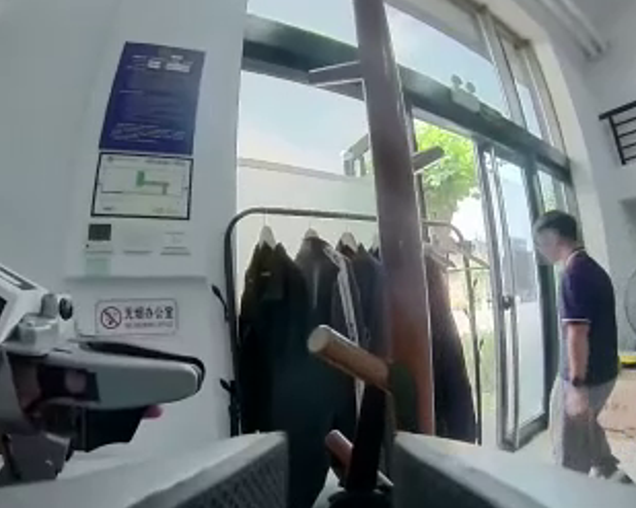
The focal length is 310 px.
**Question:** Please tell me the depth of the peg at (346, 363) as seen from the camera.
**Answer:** I'd estimate 17 cm.

